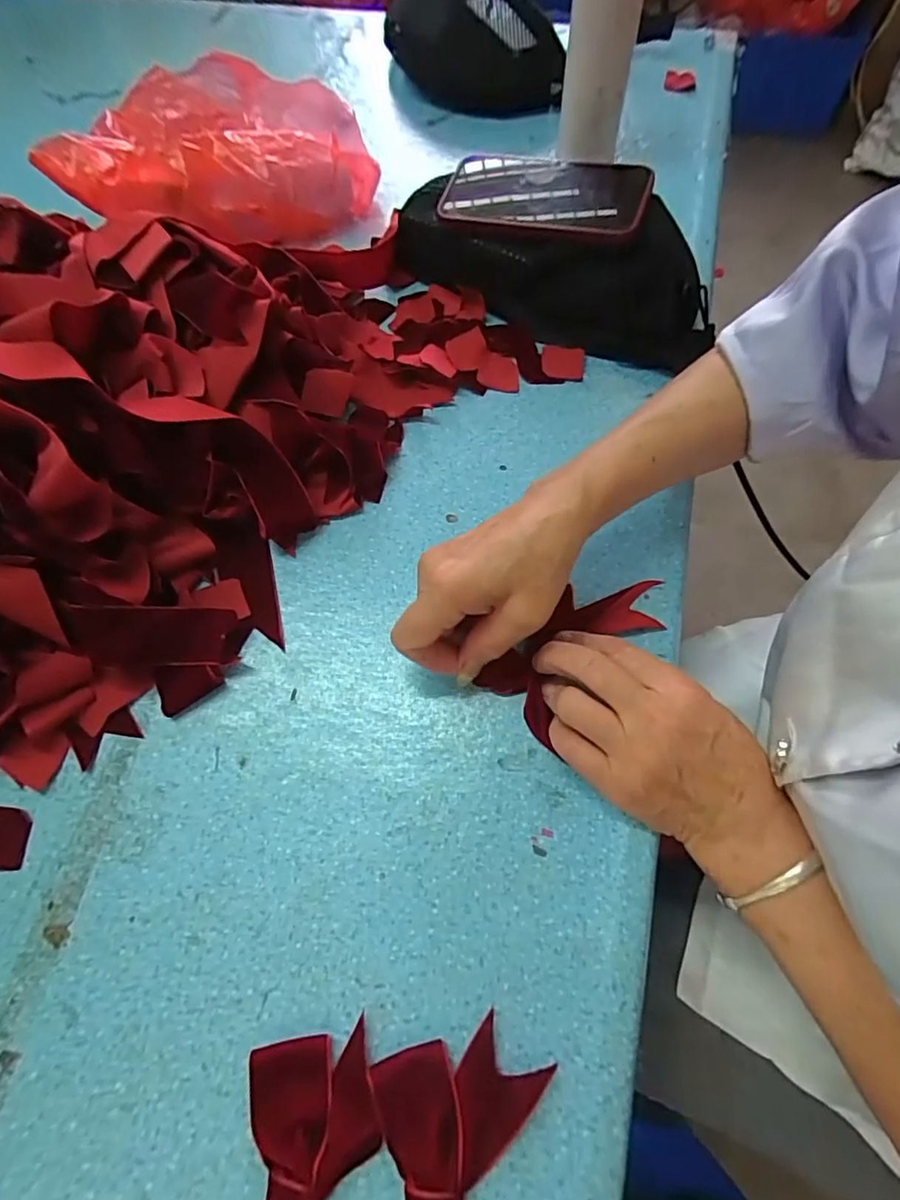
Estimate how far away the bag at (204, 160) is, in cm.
54.2
